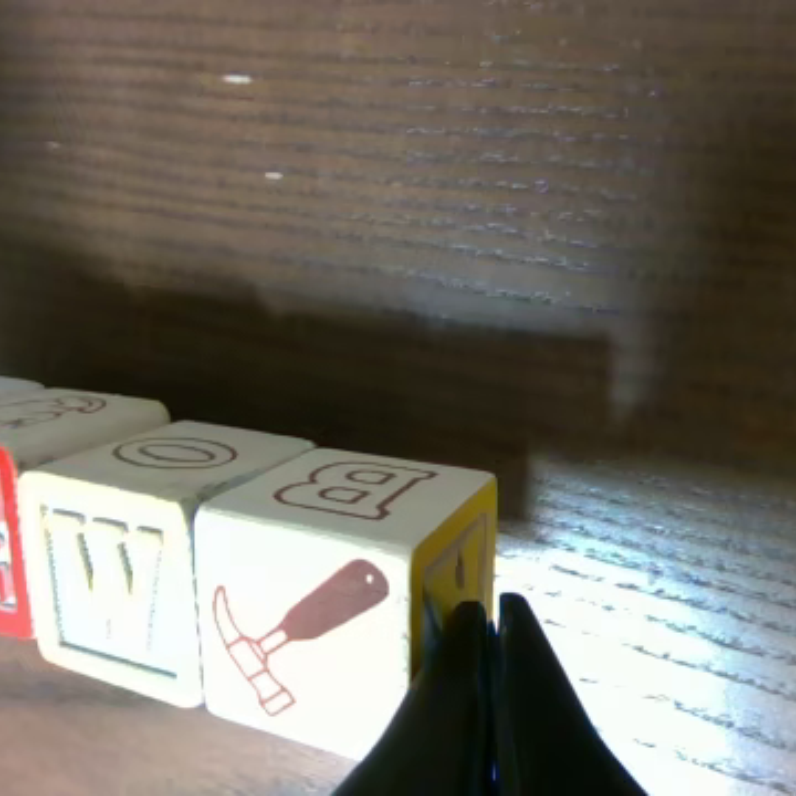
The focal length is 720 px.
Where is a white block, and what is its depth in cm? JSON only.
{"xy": [111, 500], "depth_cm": 9.2}
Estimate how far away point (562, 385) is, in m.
0.12
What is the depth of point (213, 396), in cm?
13.8
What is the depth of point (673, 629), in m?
0.12
